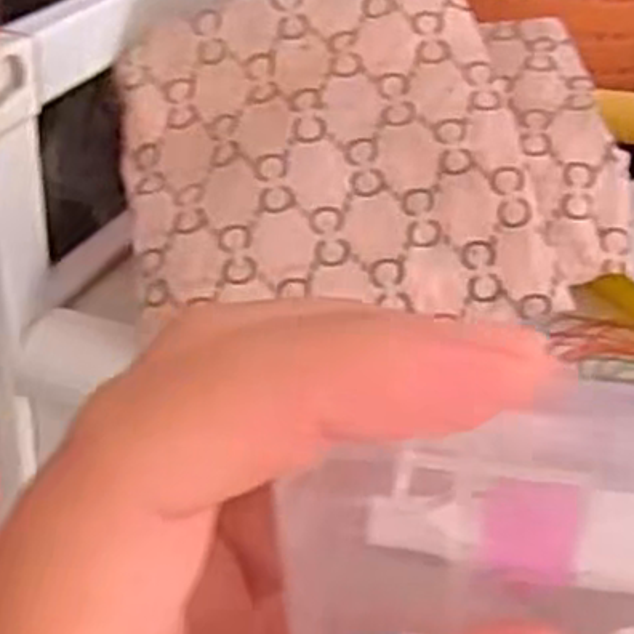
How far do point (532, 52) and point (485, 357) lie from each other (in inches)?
10.94

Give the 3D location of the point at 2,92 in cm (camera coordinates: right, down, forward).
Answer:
(-9.1, -6.6, 34.6)

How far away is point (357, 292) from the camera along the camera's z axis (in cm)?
34.4

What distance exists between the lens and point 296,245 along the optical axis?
1.142 feet

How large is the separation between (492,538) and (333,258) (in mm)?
211

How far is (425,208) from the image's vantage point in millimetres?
346

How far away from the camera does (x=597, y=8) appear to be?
0.483 metres

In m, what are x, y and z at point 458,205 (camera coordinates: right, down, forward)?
(0.043, -0.034, 0.345)

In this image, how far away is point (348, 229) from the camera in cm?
34.8

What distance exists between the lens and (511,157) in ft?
1.124

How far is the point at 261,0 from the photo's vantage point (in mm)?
374

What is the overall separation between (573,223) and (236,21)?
0.422 feet

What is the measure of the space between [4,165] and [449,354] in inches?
10.16

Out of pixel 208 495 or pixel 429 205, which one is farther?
pixel 429 205

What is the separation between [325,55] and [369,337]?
0.828 ft

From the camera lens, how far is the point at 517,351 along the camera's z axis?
127 millimetres

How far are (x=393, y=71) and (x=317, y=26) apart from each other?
0.030 m

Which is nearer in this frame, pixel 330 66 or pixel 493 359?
pixel 493 359

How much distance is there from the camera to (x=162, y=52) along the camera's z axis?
1.253ft

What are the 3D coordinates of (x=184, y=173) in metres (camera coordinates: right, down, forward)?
(-0.041, -0.046, 0.368)

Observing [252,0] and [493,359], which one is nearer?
[493,359]
